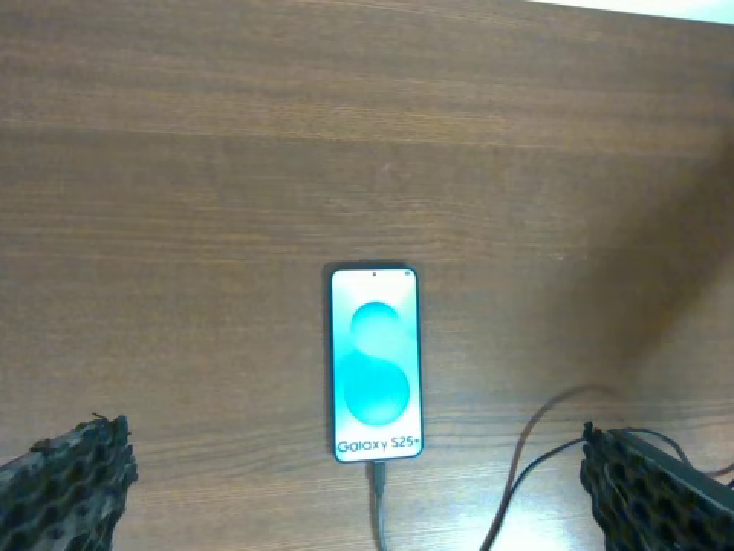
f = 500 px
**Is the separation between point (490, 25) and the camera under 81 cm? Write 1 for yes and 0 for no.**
1

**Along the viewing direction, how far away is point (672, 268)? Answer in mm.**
It's roughly 494 mm from the lens.

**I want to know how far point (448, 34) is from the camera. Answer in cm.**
About 46.0 cm.

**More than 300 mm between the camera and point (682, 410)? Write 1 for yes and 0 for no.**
1

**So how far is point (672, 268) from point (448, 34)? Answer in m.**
Estimated: 0.318 m.

